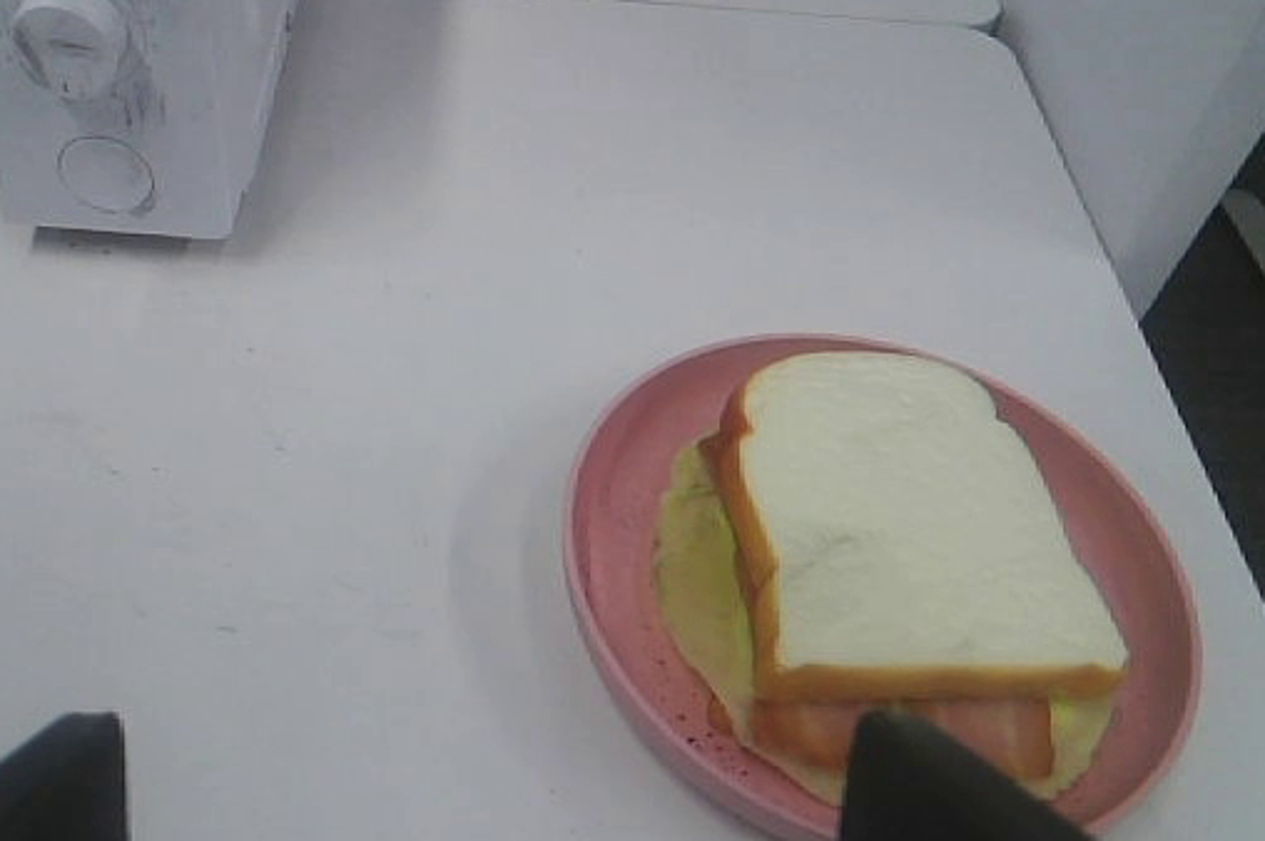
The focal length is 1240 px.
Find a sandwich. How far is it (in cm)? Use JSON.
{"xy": [912, 553], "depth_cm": 39.1}
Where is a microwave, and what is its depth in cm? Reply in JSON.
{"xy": [93, 55], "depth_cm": 43.3}
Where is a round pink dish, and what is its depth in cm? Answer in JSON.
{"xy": [601, 568], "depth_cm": 42.7}
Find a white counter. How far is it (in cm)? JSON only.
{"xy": [317, 456], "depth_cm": 46.8}
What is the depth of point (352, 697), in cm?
40.4
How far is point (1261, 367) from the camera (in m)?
1.659
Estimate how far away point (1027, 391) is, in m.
0.519
